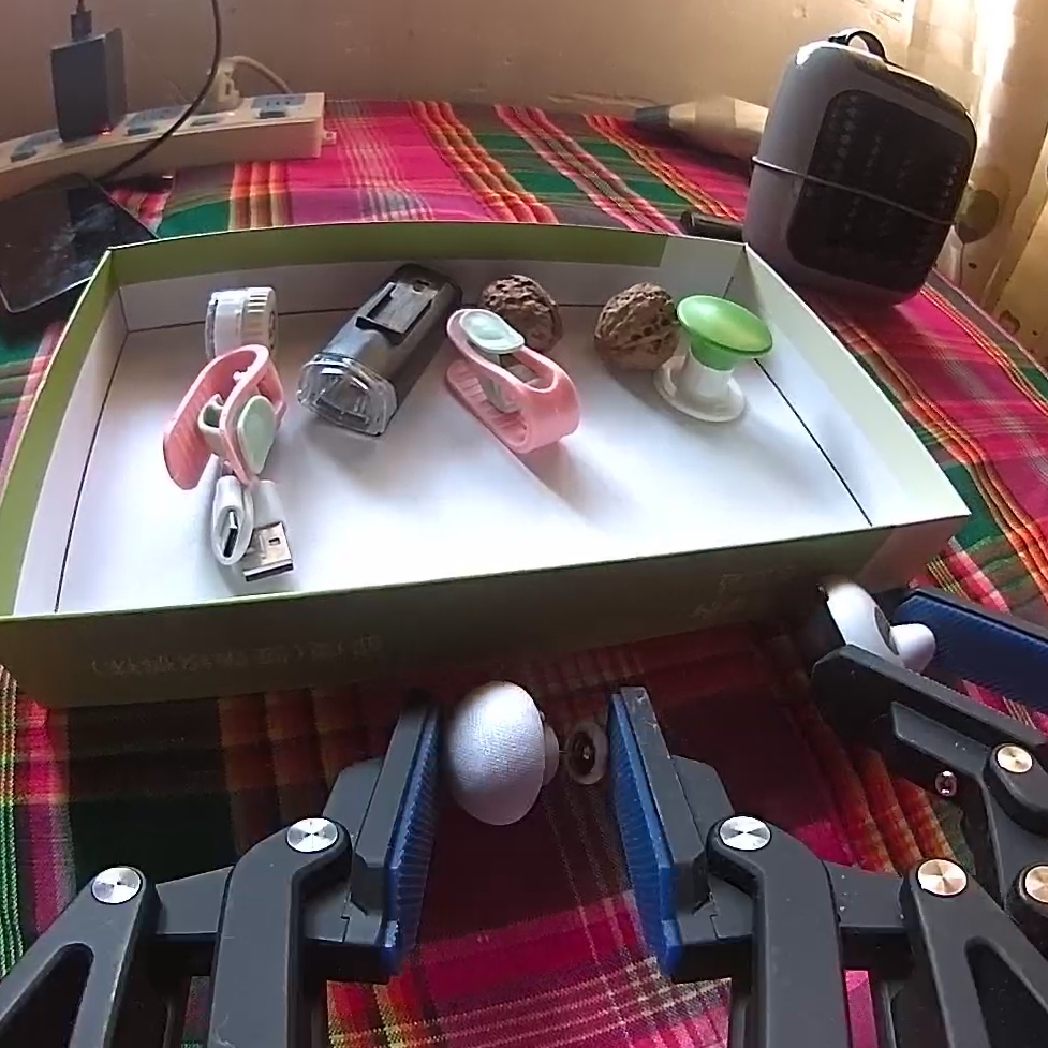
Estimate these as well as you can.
camera range to the small white mushroom-shaped knob (cm) ... 10.6
camera range to the power strip (cm) ... 30.4
camera range to the shallow green-rimmed box (cm) ... 12.3
camera range to the grey heater (cm) ... 25.3
camera range to the dark phone (cm) ... 22.4
camera range to the green-topped suction cup (cm) ... 19.9
